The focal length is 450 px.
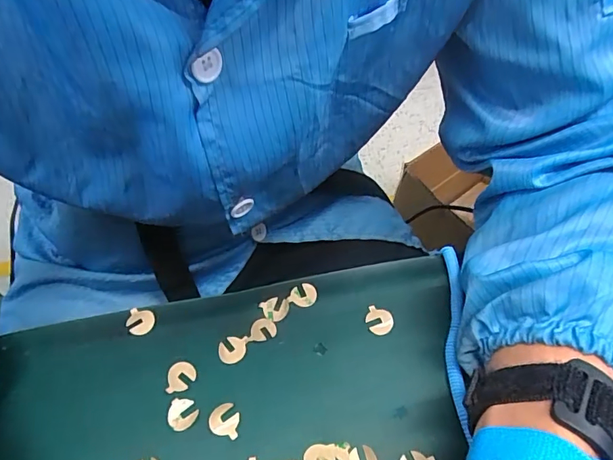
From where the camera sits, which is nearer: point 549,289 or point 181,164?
point 549,289

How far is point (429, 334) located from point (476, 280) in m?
0.064

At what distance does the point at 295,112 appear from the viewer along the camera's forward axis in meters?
0.269

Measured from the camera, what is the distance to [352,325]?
11.78 inches

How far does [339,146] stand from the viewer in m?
0.355

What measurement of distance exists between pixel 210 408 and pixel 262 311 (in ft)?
0.224

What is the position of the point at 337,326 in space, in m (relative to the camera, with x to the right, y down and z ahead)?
(0.021, 0.064, 0.298)

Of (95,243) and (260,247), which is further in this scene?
(260,247)

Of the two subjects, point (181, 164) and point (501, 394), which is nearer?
point (501, 394)

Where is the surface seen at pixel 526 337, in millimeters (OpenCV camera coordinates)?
(107, 52, 219)

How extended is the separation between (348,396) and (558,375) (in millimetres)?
122

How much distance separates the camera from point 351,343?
0.958 ft

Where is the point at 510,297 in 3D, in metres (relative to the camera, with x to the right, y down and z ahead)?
(0.104, 0.034, 0.229)

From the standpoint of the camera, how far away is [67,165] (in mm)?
293

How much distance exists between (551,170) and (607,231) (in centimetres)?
5.3

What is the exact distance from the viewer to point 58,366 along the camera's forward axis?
0.281 m

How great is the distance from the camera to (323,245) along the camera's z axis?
48.8cm

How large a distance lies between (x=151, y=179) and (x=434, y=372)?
222mm

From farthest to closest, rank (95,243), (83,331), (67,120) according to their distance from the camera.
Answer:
1. (95,243)
2. (83,331)
3. (67,120)

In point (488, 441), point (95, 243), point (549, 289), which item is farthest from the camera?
point (95, 243)

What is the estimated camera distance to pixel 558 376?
0.630ft

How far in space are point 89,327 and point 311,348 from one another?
14.8cm

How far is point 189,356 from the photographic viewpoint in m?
0.286
